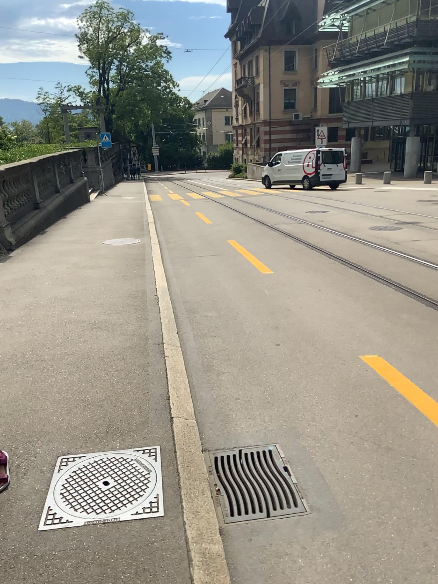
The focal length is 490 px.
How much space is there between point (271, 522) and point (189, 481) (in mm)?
420

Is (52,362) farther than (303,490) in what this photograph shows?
Yes

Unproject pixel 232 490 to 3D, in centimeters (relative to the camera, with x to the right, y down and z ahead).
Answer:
(7, 98, 231)

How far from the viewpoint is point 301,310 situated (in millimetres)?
4691

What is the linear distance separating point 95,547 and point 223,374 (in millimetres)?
1748

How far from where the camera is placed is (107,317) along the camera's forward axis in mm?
4613

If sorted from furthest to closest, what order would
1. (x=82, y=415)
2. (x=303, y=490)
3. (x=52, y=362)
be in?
(x=52, y=362) > (x=82, y=415) > (x=303, y=490)

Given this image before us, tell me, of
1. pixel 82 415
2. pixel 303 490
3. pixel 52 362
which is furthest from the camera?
pixel 52 362

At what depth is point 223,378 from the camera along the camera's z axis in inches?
135

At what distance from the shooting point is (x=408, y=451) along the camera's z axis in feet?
8.34

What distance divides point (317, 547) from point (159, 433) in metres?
1.01

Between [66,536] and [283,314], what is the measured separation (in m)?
3.04

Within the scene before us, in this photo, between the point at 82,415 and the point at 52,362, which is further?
the point at 52,362

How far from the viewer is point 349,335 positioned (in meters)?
4.10

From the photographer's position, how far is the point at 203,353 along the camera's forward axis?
3.85m

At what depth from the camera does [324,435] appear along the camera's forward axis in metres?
2.72

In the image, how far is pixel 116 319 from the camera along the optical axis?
4551 millimetres

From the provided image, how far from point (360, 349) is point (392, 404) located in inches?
33.2

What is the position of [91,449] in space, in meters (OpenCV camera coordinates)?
(-0.65, 0.84, 2.48)

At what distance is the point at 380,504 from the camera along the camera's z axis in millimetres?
2174

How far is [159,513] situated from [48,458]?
0.72 meters

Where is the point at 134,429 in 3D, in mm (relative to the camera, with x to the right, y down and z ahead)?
(-459, 788, 2668)
